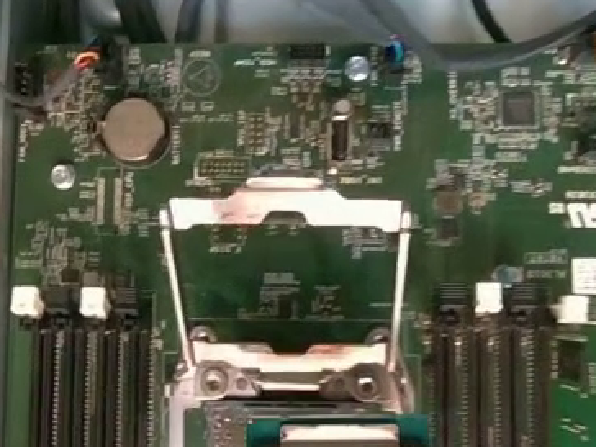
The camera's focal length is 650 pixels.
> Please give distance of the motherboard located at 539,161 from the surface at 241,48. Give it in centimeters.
Around 10.2 cm.
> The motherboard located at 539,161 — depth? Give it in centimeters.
20.5 cm.
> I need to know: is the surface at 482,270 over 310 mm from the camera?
No.
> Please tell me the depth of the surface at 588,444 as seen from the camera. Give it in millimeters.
Roughly 170 mm.
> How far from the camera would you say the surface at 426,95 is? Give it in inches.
8.2 in from the camera.
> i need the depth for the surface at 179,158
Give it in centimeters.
The camera is 21.0 cm from the surface at 179,158.
